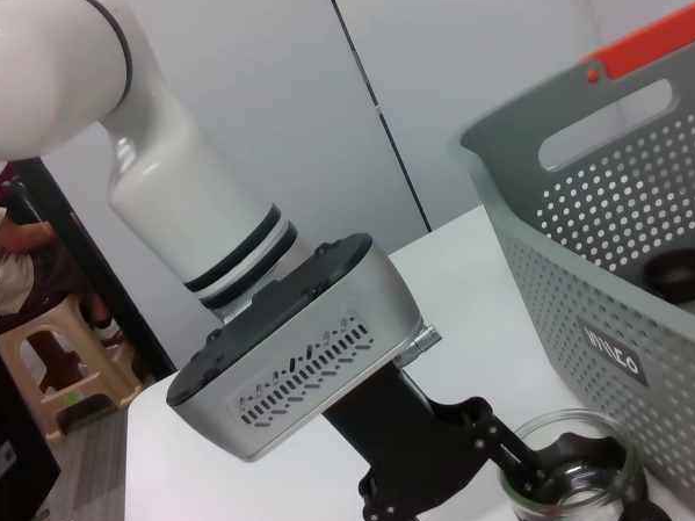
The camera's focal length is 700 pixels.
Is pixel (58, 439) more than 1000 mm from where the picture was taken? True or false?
True
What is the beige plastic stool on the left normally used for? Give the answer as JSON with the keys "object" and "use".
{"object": "stool", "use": "sitting on"}
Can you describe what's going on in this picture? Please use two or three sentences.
A white and silver robot arm with a black gripper reaches down toward a clear glass container on a white table. A grey perforated plastic basket with a red handle stands on the right. In the background on the left, part of a seated person and a beige plastic stool can be seen.
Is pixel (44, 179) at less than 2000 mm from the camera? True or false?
True
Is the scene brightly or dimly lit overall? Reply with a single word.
Brightly
